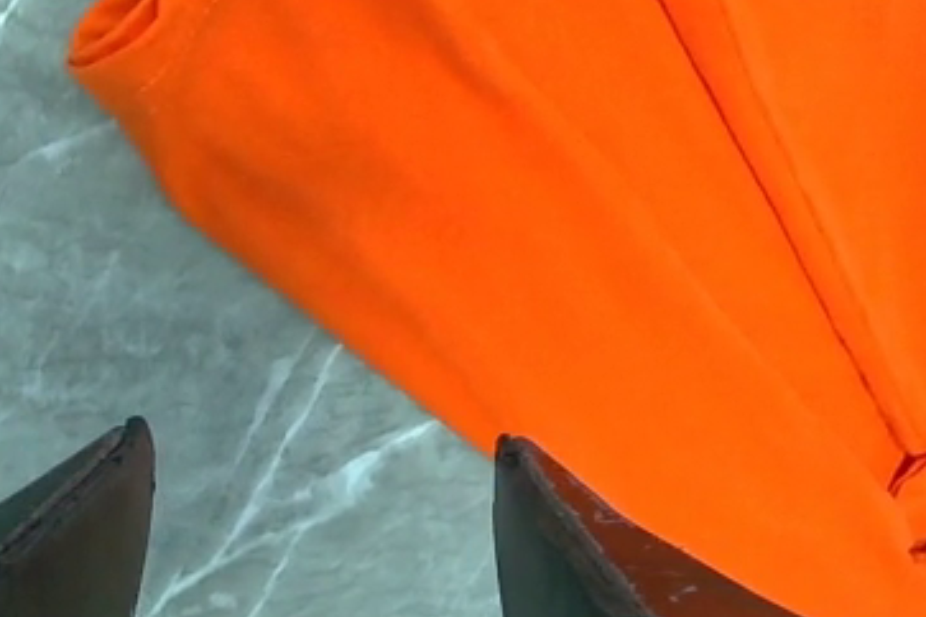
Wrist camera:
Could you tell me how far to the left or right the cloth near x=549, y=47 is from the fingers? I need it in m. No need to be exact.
0.06 m right.
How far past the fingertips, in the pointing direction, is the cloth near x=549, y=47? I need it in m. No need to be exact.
Approx. 0.17 m.
